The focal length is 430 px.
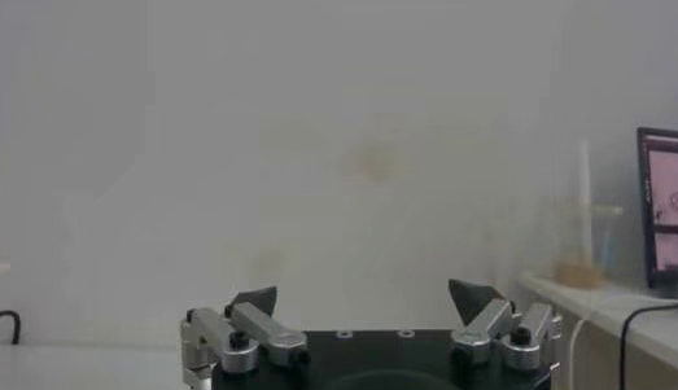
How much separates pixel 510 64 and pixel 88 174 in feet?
2.27

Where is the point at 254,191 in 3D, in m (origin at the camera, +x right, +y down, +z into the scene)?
(-0.131, -0.006, 0.671)

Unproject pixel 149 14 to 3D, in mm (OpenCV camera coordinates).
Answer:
(-286, -273, 646)

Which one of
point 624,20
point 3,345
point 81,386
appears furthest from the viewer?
point 624,20

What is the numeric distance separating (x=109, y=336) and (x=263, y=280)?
24.9 centimetres

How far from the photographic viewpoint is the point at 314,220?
0.68 m

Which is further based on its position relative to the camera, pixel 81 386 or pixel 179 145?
pixel 179 145

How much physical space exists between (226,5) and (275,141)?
0.725ft

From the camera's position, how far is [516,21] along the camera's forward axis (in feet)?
2.29

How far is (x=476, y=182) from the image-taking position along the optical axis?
0.70 meters

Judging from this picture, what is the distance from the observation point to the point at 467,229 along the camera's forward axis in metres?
0.71

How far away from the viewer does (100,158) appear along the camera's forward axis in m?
0.65

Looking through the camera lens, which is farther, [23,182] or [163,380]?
[23,182]

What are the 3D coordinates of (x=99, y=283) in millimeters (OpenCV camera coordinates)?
(-367, 135, 655)

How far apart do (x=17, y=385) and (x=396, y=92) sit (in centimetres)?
64.8

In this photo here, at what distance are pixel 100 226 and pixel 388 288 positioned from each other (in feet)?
1.51

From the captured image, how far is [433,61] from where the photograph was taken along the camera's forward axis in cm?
68.7

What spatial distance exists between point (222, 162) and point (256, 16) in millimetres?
232

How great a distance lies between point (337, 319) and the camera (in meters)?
0.70

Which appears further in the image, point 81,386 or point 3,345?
point 3,345

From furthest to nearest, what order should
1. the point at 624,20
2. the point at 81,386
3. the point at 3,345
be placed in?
the point at 624,20 → the point at 3,345 → the point at 81,386

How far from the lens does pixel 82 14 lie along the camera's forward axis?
63.8 cm

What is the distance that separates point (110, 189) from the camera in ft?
2.14
